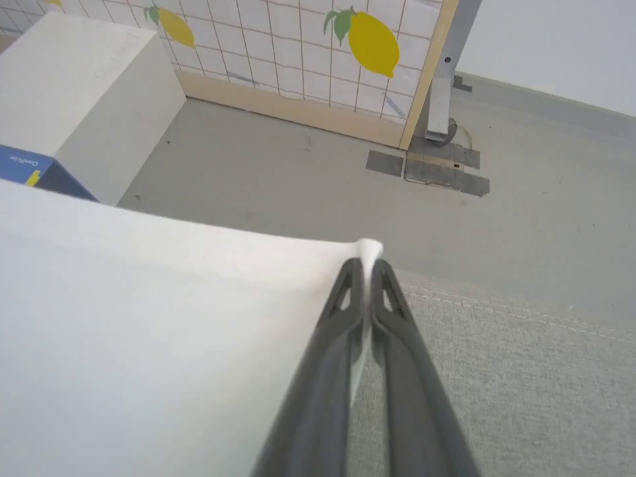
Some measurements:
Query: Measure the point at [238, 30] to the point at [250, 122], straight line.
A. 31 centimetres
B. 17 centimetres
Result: B. 17 centimetres
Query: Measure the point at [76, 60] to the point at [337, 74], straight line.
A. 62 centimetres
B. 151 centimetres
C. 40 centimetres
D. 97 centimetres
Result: C. 40 centimetres
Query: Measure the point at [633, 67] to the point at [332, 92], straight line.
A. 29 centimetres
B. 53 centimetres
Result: B. 53 centimetres
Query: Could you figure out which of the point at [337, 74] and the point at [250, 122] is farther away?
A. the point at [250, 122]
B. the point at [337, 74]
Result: A. the point at [250, 122]
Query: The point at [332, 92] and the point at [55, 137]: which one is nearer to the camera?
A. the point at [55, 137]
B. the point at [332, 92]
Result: A. the point at [55, 137]
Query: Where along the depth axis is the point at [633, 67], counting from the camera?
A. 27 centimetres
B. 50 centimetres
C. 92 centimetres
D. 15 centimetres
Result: B. 50 centimetres
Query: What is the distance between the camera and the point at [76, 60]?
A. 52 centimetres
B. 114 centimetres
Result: A. 52 centimetres
